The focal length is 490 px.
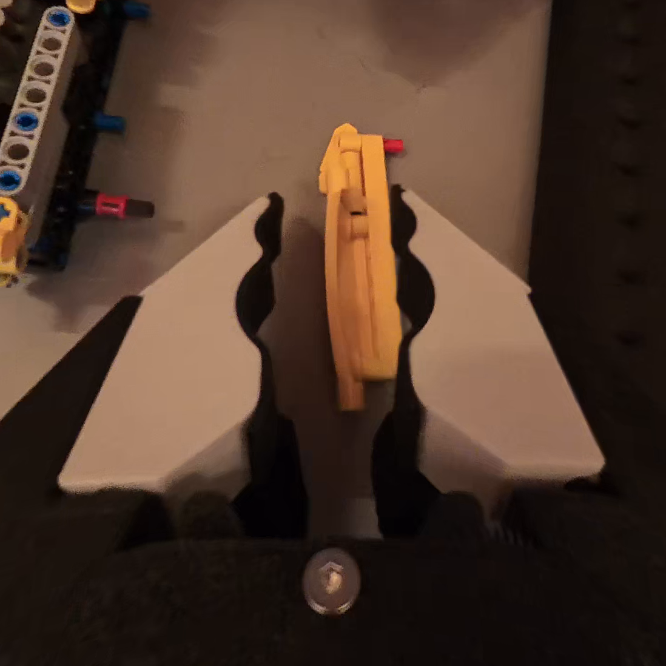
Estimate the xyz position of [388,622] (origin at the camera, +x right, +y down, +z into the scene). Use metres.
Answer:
(0.005, 0.027, 0.053)

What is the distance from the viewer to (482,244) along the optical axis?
6.96 inches

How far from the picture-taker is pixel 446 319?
0.088 m

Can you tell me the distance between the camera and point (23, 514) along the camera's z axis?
0.065 meters

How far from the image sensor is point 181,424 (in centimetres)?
7.4

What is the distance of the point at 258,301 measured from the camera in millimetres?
102

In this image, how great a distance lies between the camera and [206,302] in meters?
0.092

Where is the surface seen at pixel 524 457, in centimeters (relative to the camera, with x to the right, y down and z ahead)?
(2.6, 1.6, 6.9)

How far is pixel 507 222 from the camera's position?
18.0 centimetres

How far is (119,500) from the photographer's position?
66mm

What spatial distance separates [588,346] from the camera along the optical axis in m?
0.084

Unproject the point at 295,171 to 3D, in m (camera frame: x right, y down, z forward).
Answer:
(-0.013, -0.059, 0.168)
